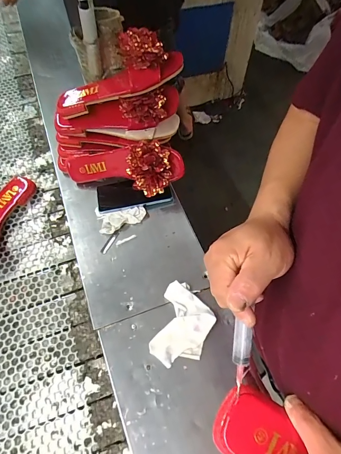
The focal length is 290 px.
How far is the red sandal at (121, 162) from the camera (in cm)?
62.1
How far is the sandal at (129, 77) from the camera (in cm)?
54.1
